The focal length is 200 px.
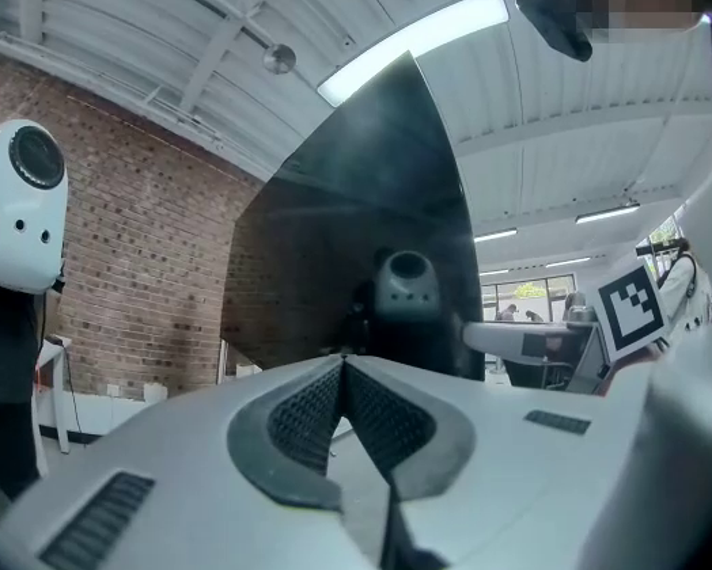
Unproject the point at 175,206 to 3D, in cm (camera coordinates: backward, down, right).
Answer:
(-118.4, -57.7, -140.1)

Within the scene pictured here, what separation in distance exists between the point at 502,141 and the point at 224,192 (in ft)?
8.576

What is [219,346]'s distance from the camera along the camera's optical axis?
4.822 ft

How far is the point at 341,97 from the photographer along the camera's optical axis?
972 millimetres

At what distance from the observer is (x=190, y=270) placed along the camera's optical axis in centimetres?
130.9

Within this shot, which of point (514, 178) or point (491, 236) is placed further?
point (491, 236)

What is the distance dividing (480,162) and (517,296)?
14.887 feet

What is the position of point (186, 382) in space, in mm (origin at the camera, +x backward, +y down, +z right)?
(-1224, 787, -1258)

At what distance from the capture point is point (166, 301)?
3.791 ft

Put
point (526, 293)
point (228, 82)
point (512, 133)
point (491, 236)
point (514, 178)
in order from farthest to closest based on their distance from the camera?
point (526, 293) → point (491, 236) → point (514, 178) → point (512, 133) → point (228, 82)

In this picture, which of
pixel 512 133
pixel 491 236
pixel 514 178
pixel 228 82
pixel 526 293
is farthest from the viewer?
pixel 526 293

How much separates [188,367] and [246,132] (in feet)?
7.240

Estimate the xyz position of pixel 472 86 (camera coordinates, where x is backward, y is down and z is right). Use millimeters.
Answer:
(-1057, -1501, 955)

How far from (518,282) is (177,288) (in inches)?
264.88

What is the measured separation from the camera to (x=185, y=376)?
1.223 meters

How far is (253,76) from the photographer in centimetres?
99.8

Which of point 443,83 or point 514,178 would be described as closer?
point 443,83

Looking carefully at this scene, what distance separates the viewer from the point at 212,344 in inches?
56.26

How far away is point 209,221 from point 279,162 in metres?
1.120

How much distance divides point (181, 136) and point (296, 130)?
1076 millimetres

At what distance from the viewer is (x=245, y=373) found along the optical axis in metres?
1.375

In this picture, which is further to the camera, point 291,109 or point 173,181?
point 291,109

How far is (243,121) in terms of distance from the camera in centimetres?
140.9
